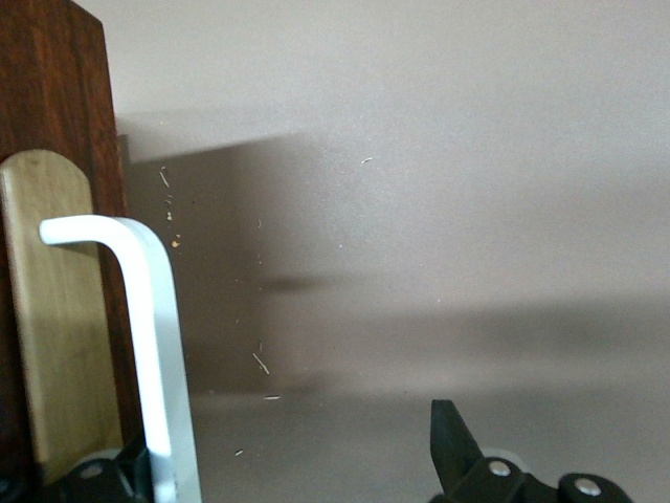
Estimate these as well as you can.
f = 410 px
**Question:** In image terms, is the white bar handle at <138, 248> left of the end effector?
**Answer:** yes

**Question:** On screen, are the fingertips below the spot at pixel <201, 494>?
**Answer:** no

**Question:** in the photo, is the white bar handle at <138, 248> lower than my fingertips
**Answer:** no

